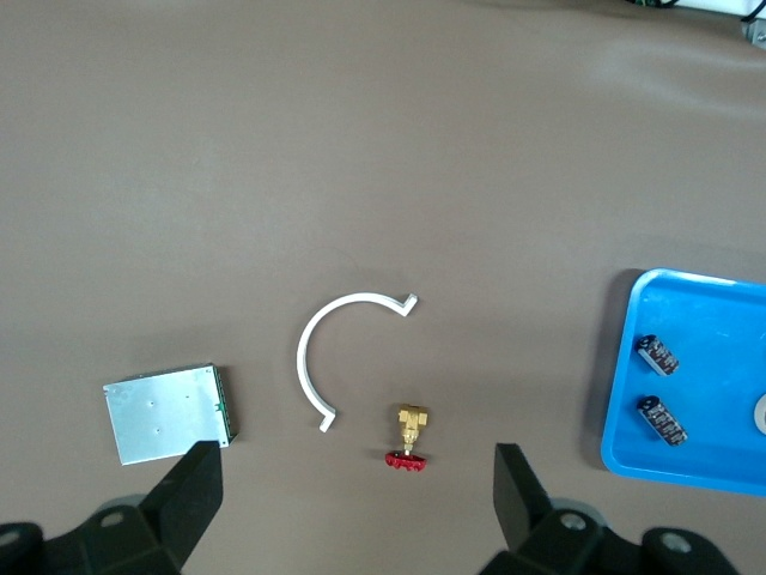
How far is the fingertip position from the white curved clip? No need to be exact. 393 mm
